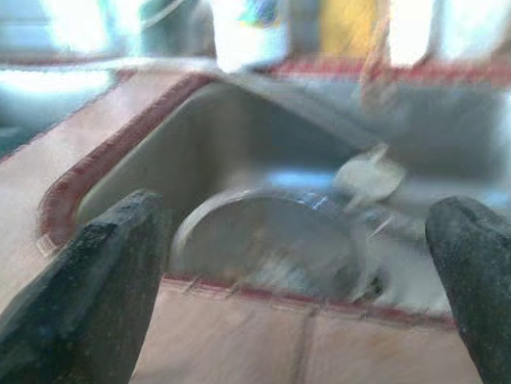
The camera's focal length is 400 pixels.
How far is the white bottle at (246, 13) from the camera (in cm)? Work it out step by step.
Real size ≈ 7.6 cm
Edges: (213, 15), (286, 11)
Size in the image = √((286 - 213)² + (15 - 11)²) = 73 px
Depth = focal length × real size / size in the image = 400 × 7.6 / 73 = 41.6 cm
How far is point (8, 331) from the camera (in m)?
0.06
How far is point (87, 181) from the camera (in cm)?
26.9
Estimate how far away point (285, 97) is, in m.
0.43
